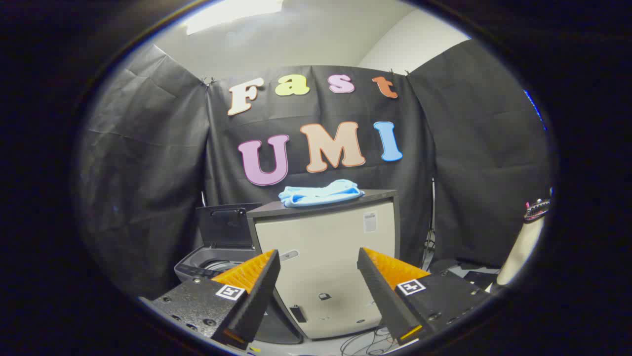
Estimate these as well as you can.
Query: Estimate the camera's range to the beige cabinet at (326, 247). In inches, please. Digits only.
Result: 14.1
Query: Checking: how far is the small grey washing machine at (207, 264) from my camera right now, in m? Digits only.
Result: 0.478
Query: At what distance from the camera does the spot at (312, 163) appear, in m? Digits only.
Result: 0.834
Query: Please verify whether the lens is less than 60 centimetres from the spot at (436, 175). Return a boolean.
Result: False
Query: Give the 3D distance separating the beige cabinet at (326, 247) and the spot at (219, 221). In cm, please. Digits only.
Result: 50.7
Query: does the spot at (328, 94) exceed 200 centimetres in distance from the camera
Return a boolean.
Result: False
